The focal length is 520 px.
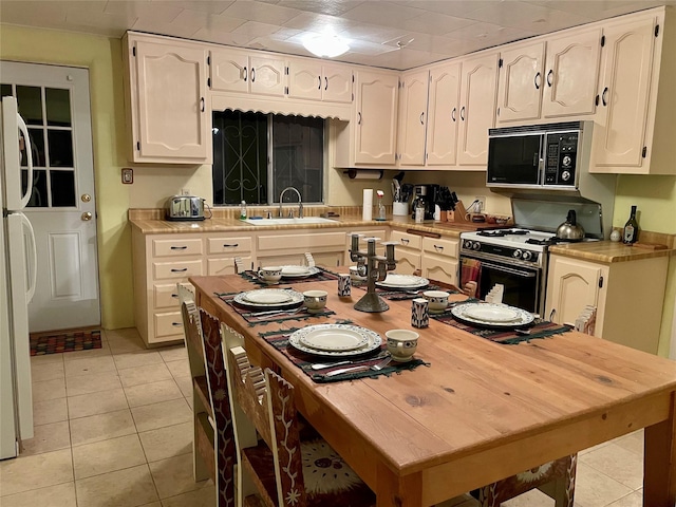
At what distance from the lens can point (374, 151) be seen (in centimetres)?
489

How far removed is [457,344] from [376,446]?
0.67m

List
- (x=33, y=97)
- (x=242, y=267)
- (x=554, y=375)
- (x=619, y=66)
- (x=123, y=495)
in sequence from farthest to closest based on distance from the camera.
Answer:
(x=33, y=97), (x=619, y=66), (x=242, y=267), (x=123, y=495), (x=554, y=375)

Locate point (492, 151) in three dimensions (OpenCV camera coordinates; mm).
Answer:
(1164, -767, 3932)

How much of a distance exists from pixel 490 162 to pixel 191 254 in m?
2.34

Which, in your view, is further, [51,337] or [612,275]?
[51,337]

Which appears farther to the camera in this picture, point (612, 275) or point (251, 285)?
point (612, 275)

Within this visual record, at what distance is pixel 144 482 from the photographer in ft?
7.52

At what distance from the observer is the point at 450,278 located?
405cm

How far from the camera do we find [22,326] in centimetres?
244

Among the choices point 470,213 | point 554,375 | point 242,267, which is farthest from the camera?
point 470,213

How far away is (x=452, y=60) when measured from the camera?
14.1 ft

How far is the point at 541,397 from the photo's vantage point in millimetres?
1290

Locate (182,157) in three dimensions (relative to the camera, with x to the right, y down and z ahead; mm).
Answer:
(-1198, -735, 4020)

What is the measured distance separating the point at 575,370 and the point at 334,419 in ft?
2.31

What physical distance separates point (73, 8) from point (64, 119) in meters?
0.98

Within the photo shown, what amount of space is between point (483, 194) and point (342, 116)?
1.42 meters

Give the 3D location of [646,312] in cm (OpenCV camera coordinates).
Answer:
(193, 37, 327)

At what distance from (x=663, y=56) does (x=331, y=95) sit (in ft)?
8.21

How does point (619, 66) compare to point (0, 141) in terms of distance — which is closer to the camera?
point (0, 141)

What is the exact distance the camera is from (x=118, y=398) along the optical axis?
10.2 feet

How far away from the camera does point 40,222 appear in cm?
403

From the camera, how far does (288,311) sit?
200cm
